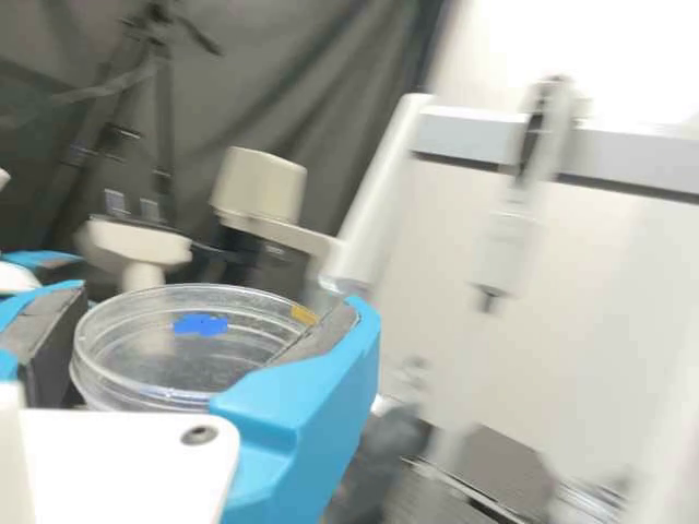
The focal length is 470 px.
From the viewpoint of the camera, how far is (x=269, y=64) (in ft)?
3.565

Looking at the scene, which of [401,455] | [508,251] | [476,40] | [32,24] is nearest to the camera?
[508,251]

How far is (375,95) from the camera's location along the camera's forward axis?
1181 mm

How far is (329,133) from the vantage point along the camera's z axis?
1185 mm

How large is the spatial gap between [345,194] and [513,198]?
0.950 metres

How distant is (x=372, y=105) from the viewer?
1186 mm

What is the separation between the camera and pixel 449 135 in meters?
0.399

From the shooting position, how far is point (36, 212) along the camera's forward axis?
3.067 ft

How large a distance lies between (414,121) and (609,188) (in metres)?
0.168

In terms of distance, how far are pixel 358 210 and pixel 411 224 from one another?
0.706 m

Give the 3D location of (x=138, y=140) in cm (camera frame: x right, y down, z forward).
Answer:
(-44.7, -25.3, 99.5)

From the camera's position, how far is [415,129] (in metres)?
0.419

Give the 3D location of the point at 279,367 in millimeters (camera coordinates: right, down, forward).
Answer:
(-14, 20, 88)

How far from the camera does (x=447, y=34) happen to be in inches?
44.30

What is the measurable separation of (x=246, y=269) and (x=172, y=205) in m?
0.616

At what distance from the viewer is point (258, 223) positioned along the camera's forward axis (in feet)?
1.671

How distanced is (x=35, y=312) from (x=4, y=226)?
1008 millimetres

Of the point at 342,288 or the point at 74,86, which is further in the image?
the point at 74,86

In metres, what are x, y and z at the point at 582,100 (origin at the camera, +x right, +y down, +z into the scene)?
(0.165, -0.117, 0.348)

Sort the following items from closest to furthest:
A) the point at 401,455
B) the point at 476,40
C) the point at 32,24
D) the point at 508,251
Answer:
the point at 508,251 → the point at 401,455 → the point at 32,24 → the point at 476,40

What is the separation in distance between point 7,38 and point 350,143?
0.708 meters

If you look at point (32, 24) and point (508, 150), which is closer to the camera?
point (508, 150)

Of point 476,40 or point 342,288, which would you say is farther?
point 476,40
